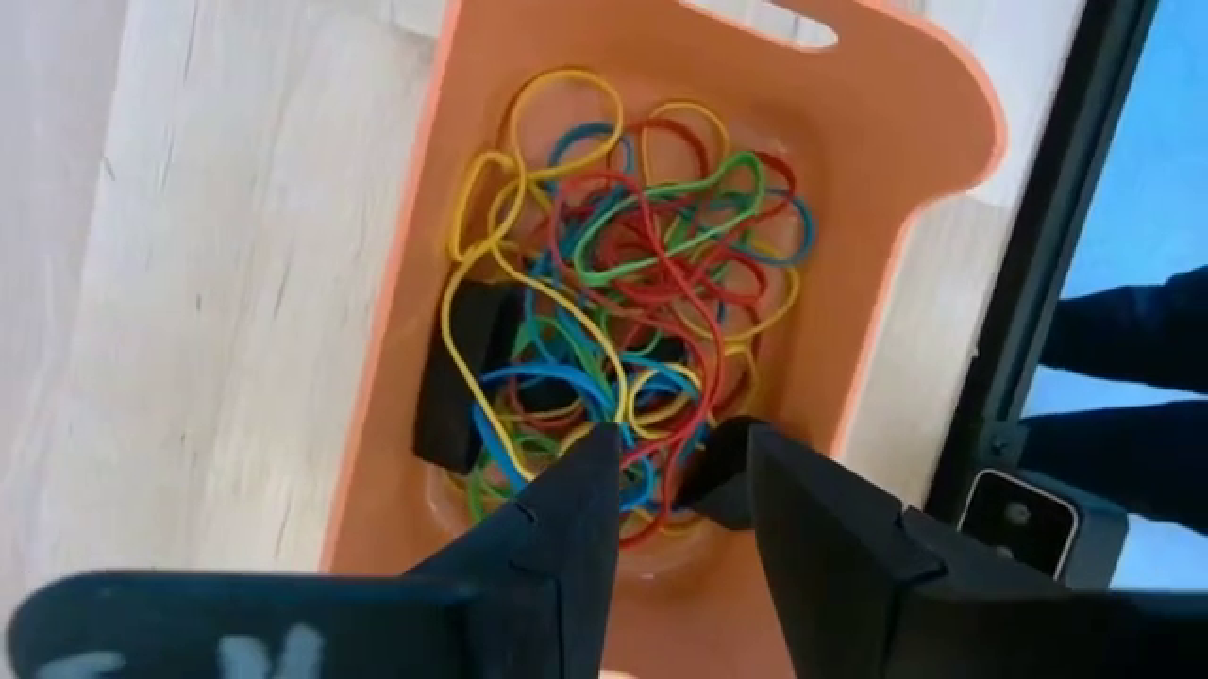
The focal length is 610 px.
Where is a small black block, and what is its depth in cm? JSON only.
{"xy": [714, 493], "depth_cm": 20.5}
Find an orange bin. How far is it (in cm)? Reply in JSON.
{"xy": [874, 106], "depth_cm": 17.9}
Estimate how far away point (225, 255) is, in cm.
19.7
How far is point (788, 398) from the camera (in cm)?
21.4
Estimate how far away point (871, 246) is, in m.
0.20
